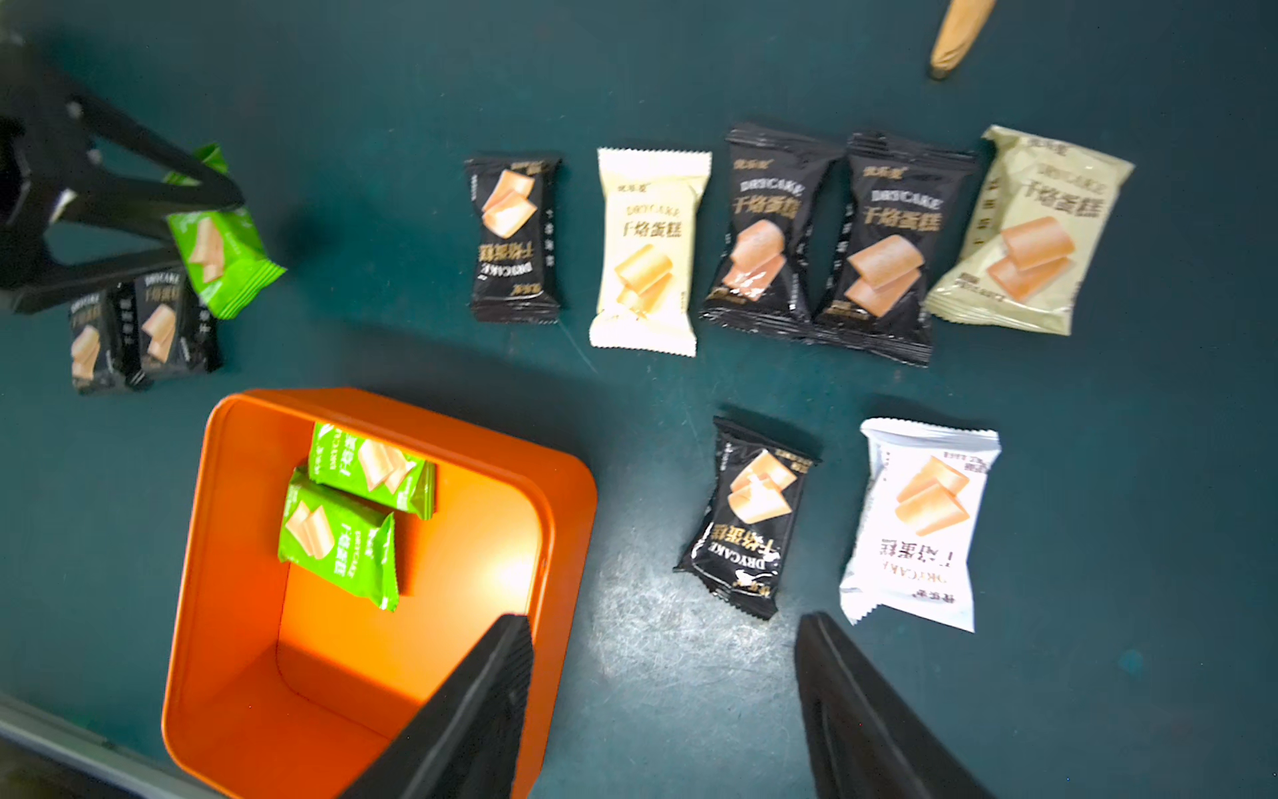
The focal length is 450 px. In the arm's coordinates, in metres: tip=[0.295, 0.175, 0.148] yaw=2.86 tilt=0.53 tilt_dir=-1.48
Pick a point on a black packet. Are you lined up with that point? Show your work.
Black packet: pixel (753, 515)
Spot straight below the gripper: (701, 508)
Error right in the image ≈ 0.026 m
Error up in the image ≈ 0.001 m
Image right, in the arm's axes = (cos(yaw), sin(yaw)) = (cos(2.86), sin(2.86)) = (-0.961, 0.278)
Image up, in the arm's axes = (-sin(yaw), cos(yaw)) = (-0.278, -0.961)
Move = error right × image right + error up × image up = 0.026 × (-0.961, 0.278) + 0.001 × (-0.278, -0.961) = (-0.025, 0.006) m
Target = tip + move = (0.295, 0.175) + (-0.025, 0.006) = (0.270, 0.181) m
Distance to move = √((-0.025)² + 0.006²) = 0.026 m
Lined up (within 0.02 m)? 0.026 ≥ 0.02, so no
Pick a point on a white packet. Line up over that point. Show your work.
White packet: pixel (919, 523)
Spot straight below the gripper: (701, 508)
Error right in the image ≈ 0.098 m
Error up in the image ≈ 0.001 m
Image right, in the arm's axes = (cos(yaw), sin(yaw)) = (cos(2.86), sin(2.86)) = (-0.961, 0.278)
Image up, in the arm's axes = (-sin(yaw), cos(yaw)) = (-0.278, -0.961)
Move = error right × image right + error up × image up = 0.098 × (-0.961, 0.278) + 0.001 × (-0.278, -0.961) = (-0.094, 0.026) m
Target = tip + move = (0.295, 0.175) + (-0.094, 0.026) = (0.201, 0.201) m
Distance to move = √((-0.094)² + 0.026²) = 0.098 m
Already lined up (within 0.02 m)? 0.098 ≥ 0.02, so no
